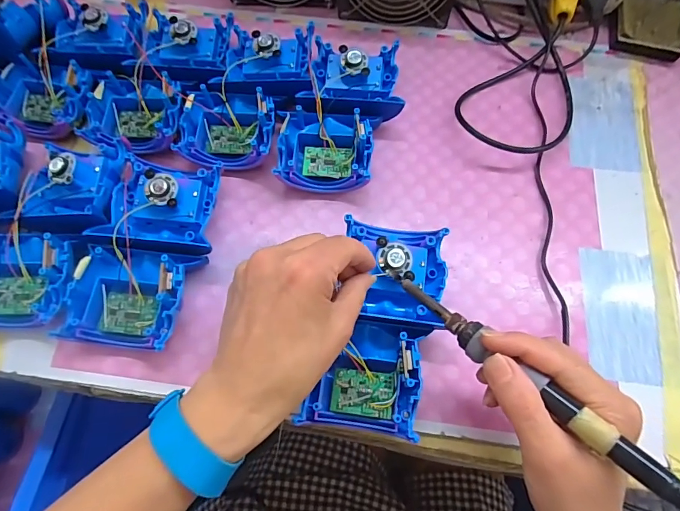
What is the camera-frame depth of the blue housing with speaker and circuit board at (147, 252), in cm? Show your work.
Edges: (167, 168), (117, 345)
True span parallel to the image plane ≈ 14.5 cm
Apparent span = √((167 - 117)² + (345 - 168)²) = 184 px
Focal length ≈ 410 px
Distance = focal length · true span / apparent span = 410 · 14.5 / 184 = 32.3 cm
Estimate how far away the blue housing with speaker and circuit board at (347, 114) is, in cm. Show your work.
Edges: (396, 41), (336, 192)
True span parallel to the image plane ≈ 15.1 cm
Apparent span = √((396 - 336)² + (192 - 41)²) = 162 px
Distance = focal length · true span / apparent span = 410 · 15.1 / 162 = 38.2 cm
